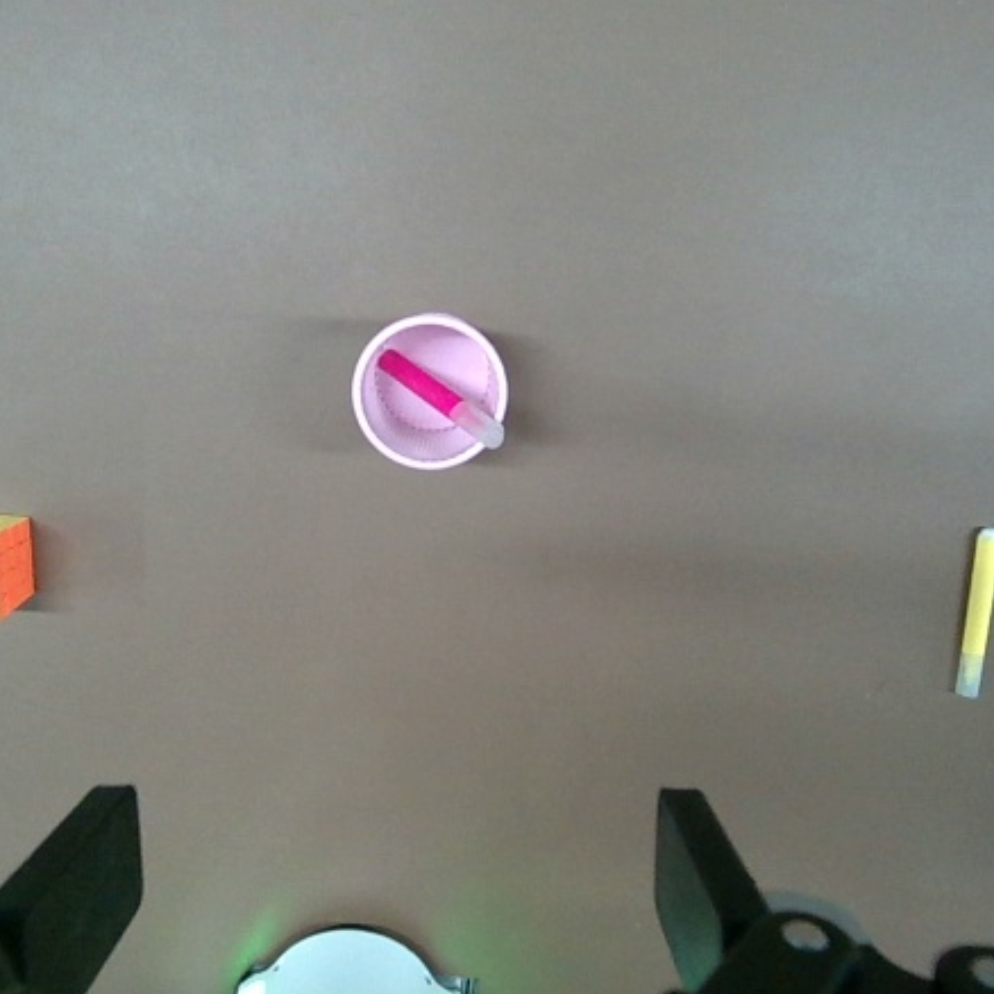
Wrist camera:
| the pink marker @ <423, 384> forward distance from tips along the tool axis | 396 mm. |
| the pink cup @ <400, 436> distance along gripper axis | 407 mm. |
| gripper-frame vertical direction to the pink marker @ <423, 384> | Up. |
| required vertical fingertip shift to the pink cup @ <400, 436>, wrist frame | Up by 73 mm. |
